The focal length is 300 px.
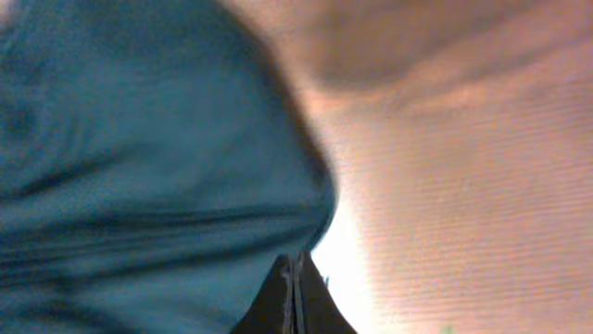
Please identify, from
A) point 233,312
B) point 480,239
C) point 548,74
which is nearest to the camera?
point 548,74

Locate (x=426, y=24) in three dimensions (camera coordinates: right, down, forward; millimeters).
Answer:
(69, -73, 155)

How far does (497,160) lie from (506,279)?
0.078 metres

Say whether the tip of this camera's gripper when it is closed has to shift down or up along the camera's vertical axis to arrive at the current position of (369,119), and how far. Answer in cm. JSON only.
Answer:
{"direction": "up", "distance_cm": 6.1}

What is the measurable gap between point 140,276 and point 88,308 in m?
0.051

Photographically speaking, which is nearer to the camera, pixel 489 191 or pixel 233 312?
pixel 489 191

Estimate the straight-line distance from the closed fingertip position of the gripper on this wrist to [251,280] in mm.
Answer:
116

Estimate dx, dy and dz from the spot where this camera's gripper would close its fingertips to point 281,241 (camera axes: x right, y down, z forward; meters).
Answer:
(-0.008, 0.013, 0.096)

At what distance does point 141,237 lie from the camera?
199 millimetres

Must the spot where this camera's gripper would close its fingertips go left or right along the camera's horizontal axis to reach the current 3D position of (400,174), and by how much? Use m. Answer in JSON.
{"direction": "right", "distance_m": 0.063}

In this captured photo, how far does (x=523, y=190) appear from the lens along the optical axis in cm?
17.2

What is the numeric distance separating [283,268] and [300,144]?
0.330 ft

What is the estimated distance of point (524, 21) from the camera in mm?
151

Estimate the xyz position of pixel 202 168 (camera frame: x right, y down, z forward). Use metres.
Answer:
(-0.056, 0.002, 0.184)

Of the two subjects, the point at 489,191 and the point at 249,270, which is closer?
the point at 489,191

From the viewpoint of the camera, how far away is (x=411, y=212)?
18.1 centimetres

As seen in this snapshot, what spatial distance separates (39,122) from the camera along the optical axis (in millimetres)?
184

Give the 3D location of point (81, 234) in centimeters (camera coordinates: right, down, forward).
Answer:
(-14.4, 4.6, 20.1)

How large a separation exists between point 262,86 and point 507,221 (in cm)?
16.4

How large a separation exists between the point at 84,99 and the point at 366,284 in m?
0.209

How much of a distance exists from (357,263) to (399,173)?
0.209 feet

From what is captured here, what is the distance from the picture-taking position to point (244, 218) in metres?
0.189

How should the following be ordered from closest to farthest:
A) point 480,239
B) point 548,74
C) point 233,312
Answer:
point 548,74 → point 480,239 → point 233,312

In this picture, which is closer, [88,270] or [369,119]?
[369,119]

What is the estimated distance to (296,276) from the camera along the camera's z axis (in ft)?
0.258

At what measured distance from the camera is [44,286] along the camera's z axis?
21.3 centimetres

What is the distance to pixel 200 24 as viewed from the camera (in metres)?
0.163
